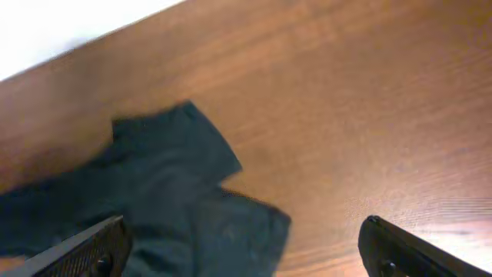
How much should the hand move in the plane at right angles to the fingers to point right at the garment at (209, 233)? Roughly is fine. Use a full sentence.
Answer:
Move 47 mm to the left and 184 mm down to align with the garment.
How deep is the garment relative to the fingertips, in the gripper's pointing direction? Roughly is fine. Tell me briefly.
Answer:
178 mm more.
